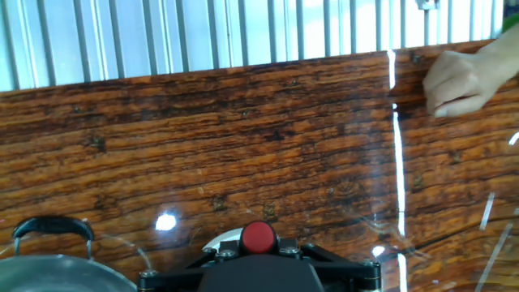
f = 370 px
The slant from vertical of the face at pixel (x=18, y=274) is 46 deg.
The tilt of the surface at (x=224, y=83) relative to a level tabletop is 0 deg.
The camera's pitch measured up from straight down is 16 deg.
